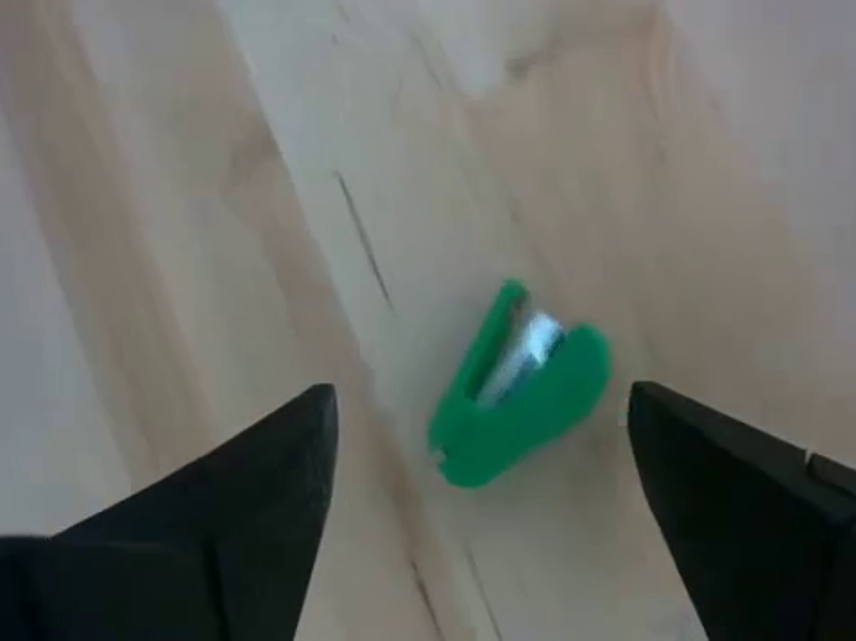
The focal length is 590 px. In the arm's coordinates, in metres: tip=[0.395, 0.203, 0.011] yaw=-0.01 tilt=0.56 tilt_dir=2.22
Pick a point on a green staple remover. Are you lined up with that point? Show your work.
Green staple remover: at (520, 384)
Going straight down, the gripper lands at: (498, 417)
Offset right in the image ~ 0.004 m
Offset up in the image ~ 0.007 m
Image right, in the arm's axes = (cos(yaw), sin(yaw)) = (cos(-0.01), sin(-0.01)) = (1.000, -0.010)
Image up, in the arm's axes = (-sin(yaw), cos(yaw)) = (0.010, 1.000)
Move = offset right * image right + offset up * image up = 0.004 * (1.000, -0.010) + 0.007 * (0.010, 1.000) = (0.004, 0.007) m
Target = tip + move = (0.395, 0.203) + (0.004, 0.007) = (0.399, 0.210) m
Distance to move = sqrt(0.004**2 + 0.007**2) = 0.008 m
Lined up (within 0.02 m)? 0.008 < 0.02, so yes
